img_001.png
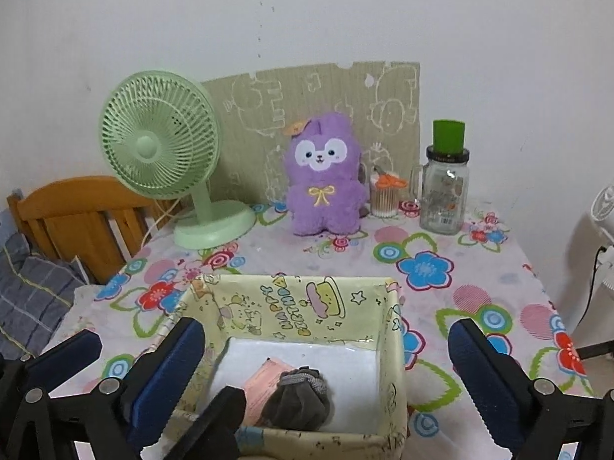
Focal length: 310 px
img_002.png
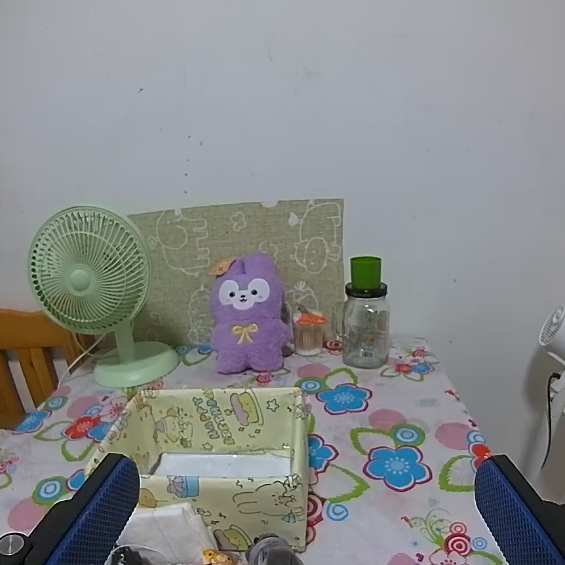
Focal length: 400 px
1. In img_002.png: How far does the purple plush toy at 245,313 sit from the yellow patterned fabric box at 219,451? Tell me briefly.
~11.4 inches
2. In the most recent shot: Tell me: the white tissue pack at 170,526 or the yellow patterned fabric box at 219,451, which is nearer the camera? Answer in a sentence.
That would be the white tissue pack.
